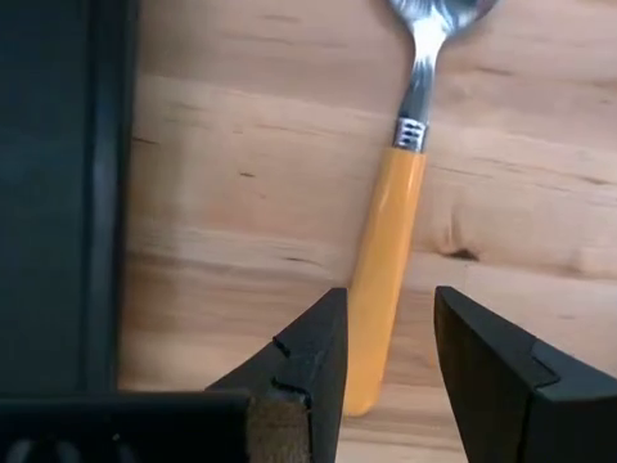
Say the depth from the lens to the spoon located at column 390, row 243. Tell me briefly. 5.5 inches, roughly.
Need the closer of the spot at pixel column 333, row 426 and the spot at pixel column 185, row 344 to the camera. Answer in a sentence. The closer one is the spot at pixel column 333, row 426.
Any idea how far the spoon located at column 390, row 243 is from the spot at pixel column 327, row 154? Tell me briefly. Best guess: 1.4 inches.
